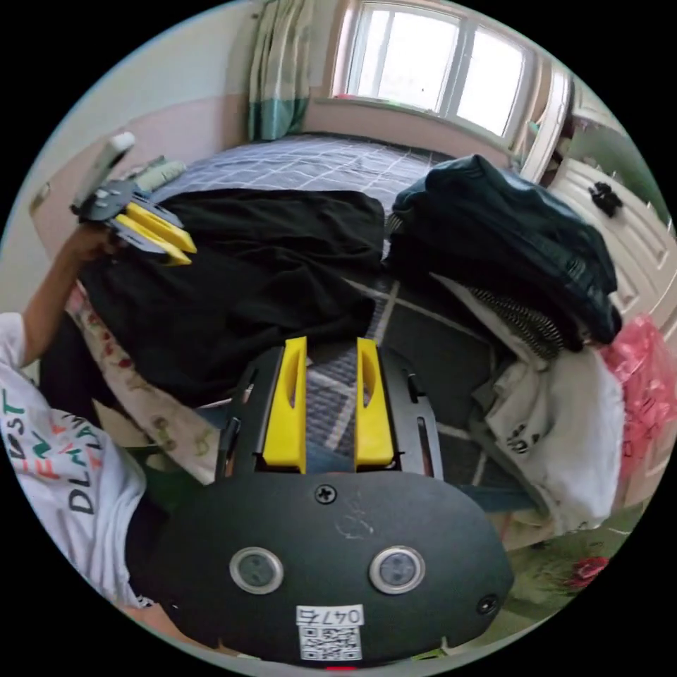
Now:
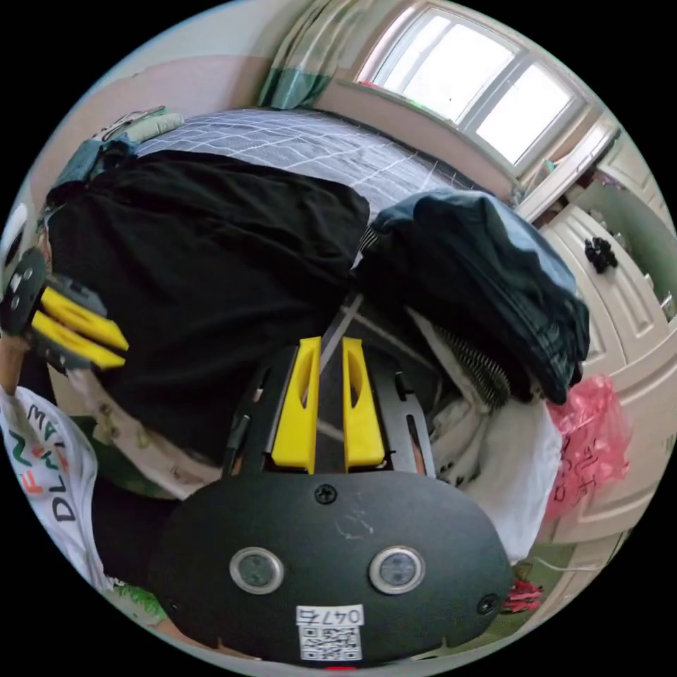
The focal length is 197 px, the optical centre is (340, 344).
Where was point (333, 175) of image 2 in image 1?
[342, 186]
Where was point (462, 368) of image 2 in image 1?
[510, 328]
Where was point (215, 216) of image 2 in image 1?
[245, 239]
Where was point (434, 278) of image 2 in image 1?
[460, 240]
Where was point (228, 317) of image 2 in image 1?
[276, 319]
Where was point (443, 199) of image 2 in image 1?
[446, 167]
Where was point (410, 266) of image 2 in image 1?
[436, 236]
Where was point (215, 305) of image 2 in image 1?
[262, 310]
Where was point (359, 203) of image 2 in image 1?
[372, 204]
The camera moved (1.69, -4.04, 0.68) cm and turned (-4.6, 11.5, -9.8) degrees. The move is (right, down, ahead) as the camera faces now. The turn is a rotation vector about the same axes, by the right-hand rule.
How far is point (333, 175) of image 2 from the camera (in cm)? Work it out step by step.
In image 1: (342, 186)
Lens distortion: too large to triangulate
Estimated depth ≈ 49.8 cm
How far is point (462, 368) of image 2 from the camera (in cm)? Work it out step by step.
In image 1: (510, 328)
Lens distortion: too large to triangulate
Estimated depth ≈ 26.0 cm
